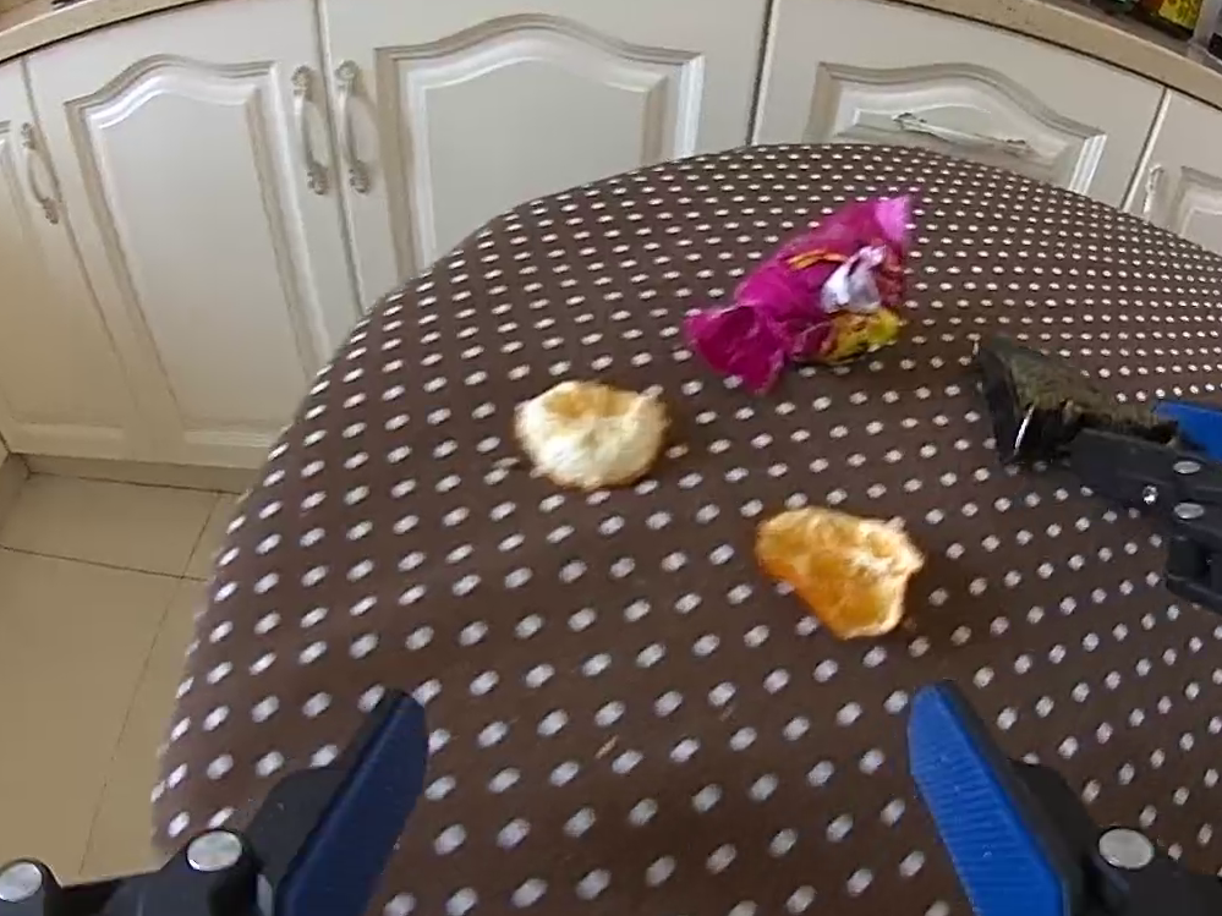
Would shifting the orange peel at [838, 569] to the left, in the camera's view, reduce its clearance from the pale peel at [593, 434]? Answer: yes
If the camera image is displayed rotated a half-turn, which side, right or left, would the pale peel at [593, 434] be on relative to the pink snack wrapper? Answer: right
